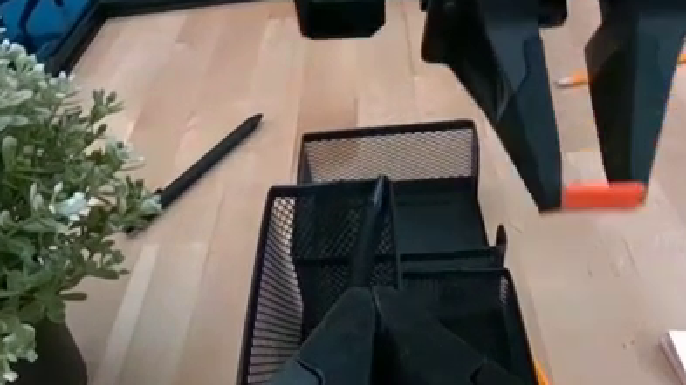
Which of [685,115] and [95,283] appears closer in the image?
[95,283]

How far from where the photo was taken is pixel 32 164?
0.193 metres

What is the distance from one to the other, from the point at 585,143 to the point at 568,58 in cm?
11.9

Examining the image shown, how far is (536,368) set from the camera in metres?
0.271

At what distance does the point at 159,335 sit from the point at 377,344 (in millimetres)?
259

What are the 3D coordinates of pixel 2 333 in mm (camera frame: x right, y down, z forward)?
(-100, 41, 159)

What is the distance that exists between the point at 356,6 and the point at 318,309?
5.36 inches

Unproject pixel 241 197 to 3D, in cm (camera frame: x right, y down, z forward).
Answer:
(-7.1, 0.4, 39.4)

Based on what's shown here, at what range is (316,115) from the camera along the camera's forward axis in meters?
0.462

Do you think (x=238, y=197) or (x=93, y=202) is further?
(x=238, y=197)

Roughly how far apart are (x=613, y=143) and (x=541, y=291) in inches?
5.55

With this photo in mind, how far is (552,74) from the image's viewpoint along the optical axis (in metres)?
0.469

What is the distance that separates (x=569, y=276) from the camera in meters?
0.312

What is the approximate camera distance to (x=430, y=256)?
0.903 feet

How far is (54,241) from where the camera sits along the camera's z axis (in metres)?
0.196

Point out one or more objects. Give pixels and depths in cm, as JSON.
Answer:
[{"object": "black pen", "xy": [196, 169], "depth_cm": 41.5}]

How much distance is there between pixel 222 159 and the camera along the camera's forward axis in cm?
43.1

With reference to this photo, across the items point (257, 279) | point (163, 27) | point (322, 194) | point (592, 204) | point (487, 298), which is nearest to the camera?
point (592, 204)
